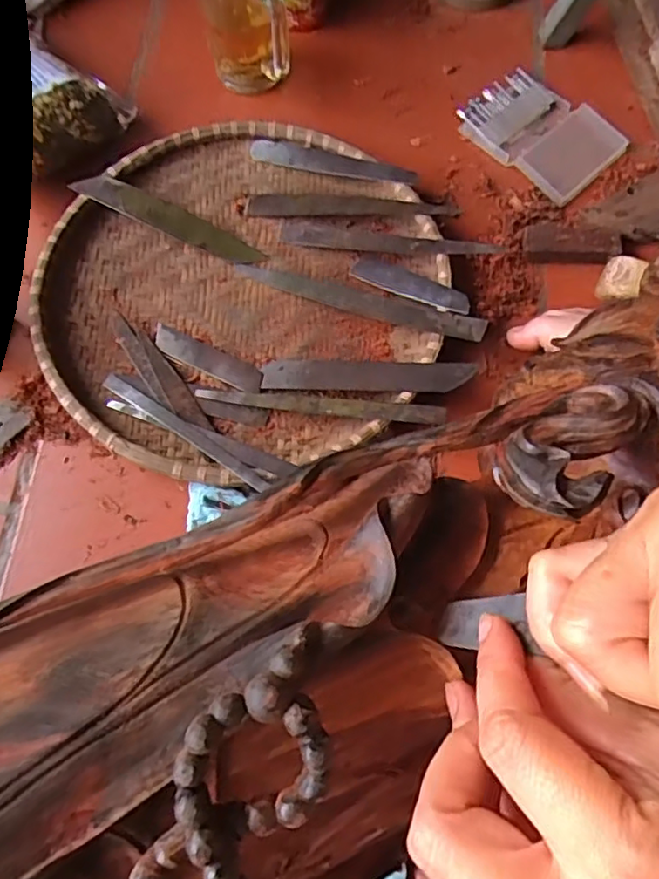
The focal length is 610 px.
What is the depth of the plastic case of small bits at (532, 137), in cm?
58.0
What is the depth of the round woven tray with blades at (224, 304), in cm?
51.5
